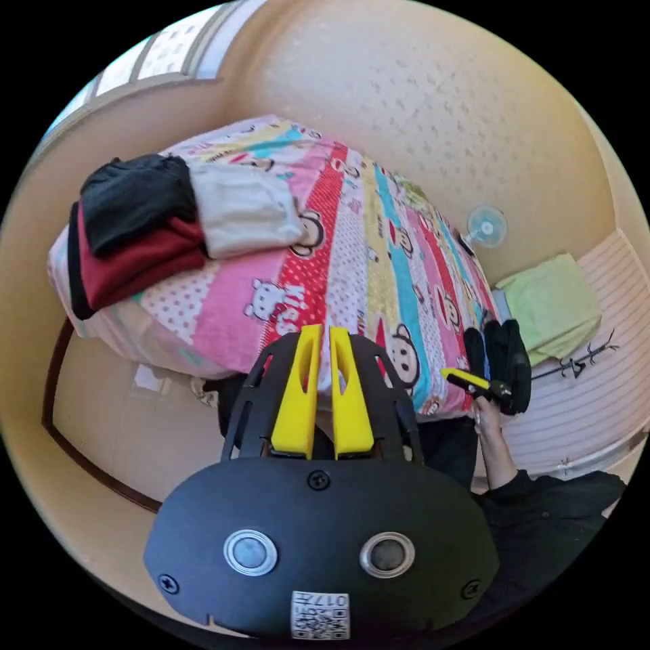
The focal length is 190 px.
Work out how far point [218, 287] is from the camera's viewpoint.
32.4 centimeters

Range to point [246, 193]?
38.5 centimeters

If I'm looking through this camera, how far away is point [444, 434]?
59.3 centimeters

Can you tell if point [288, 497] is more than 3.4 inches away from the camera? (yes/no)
no

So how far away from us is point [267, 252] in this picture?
41.7 centimeters

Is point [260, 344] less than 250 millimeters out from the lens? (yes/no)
no

